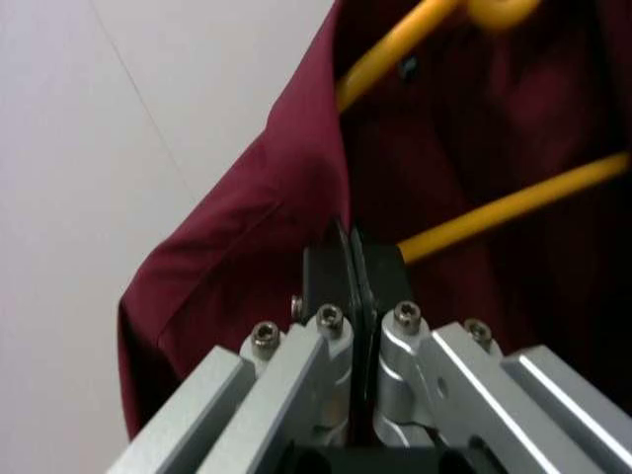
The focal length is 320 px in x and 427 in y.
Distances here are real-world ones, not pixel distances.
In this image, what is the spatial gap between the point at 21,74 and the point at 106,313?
35.8 centimetres

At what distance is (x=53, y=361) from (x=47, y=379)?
0.022 m

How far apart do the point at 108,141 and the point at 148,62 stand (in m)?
0.145

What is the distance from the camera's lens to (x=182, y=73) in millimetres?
668

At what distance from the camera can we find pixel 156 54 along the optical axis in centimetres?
65.3

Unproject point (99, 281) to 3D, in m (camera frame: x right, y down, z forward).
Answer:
(-0.398, 0.061, 0.596)

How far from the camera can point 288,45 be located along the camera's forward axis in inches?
29.30

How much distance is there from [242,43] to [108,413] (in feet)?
2.005

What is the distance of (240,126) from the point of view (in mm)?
703

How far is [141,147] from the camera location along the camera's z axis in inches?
25.05

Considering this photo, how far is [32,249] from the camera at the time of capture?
1.847 feet

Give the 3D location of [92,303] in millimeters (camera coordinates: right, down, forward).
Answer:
(-406, 90, 588)

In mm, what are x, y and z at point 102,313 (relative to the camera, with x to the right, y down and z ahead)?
(-390, 105, 591)

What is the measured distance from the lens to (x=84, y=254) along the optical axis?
59.1cm

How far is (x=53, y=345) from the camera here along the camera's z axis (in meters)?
0.554

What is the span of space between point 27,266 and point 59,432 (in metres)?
0.222

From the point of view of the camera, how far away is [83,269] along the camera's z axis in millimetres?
588

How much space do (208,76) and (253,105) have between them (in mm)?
101
